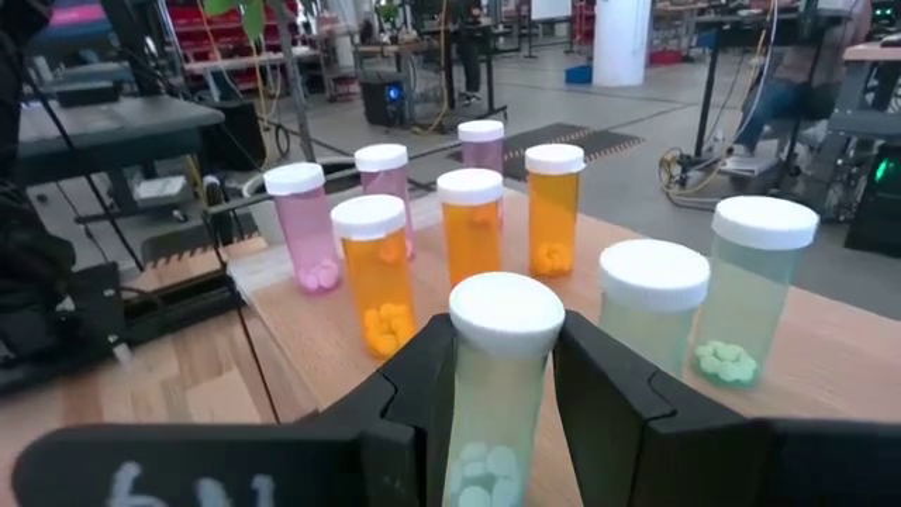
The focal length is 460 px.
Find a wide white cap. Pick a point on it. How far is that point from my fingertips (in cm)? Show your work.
Where the fingertips would meet: pixel (500, 332), depth ≈ 10.9 cm
Wide white cap: pixel (508, 314), depth ≈ 9.7 cm
Forward = object depth - fingertip depth = 9.7 - 10.9 = -1.2 cm
Right of the fingertips ≈ 0.1 cm
Down from the fingertips ≈ -0.6 cm
Straight-line distance = √(forward² + right² + down²) = √((-1.2)² + 0.1² + (-0.6)²) = 1.3 cm
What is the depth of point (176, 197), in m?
2.925
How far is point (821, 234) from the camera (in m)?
2.236
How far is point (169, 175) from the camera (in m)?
3.167
